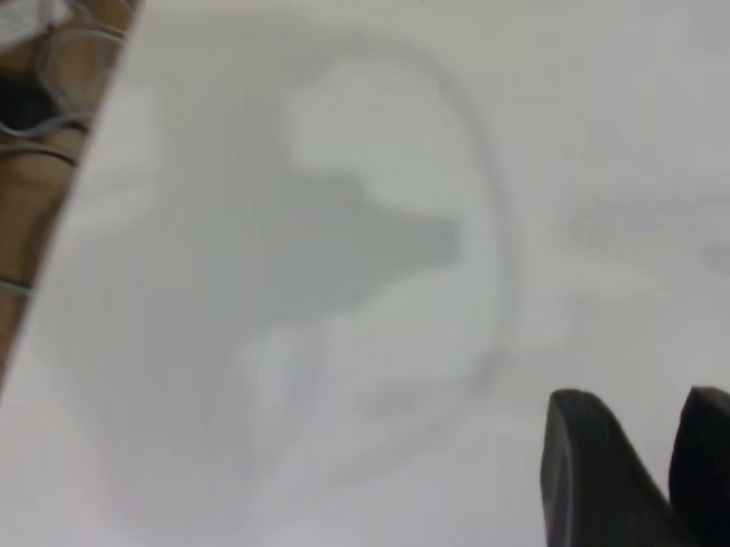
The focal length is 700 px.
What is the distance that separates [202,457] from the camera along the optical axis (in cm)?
32.1

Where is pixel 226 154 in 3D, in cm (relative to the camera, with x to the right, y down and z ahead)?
(-6.4, -5.6, 30.5)

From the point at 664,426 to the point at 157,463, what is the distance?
0.794ft

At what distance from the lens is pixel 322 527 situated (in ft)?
1.091

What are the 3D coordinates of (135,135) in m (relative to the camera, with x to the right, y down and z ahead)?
(-0.101, -0.063, 0.300)

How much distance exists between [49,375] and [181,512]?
8.6cm

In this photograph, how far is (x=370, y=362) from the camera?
1.063 ft

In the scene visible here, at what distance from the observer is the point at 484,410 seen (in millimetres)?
334

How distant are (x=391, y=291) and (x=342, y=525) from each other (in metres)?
0.115

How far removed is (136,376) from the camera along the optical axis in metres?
0.313

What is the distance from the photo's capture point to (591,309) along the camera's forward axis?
0.333 meters

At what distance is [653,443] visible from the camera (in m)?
0.346

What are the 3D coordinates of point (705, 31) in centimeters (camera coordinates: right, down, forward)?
(15.1, -11.4, 32.1)

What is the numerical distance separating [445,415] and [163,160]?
17.3 cm

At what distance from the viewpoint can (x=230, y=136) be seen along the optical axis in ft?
0.998

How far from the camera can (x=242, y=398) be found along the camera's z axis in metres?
0.320

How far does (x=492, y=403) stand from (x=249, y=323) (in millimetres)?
121

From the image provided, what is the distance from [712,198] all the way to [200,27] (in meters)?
0.245

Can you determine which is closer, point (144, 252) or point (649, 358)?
point (144, 252)
